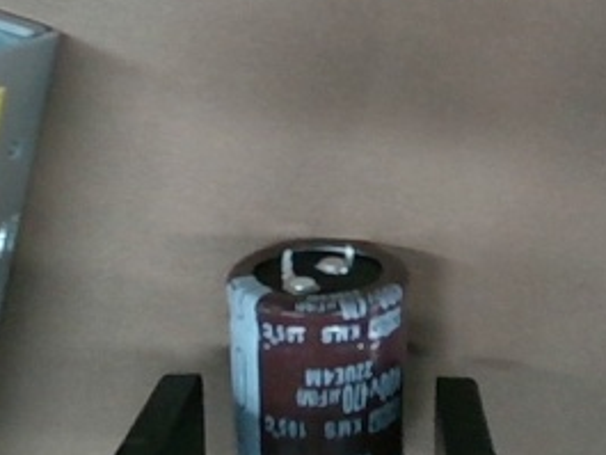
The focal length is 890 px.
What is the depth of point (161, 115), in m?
0.159
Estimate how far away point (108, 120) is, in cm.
16.0
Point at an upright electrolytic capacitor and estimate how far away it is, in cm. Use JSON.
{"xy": [316, 396], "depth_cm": 13.7}
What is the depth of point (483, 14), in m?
0.150
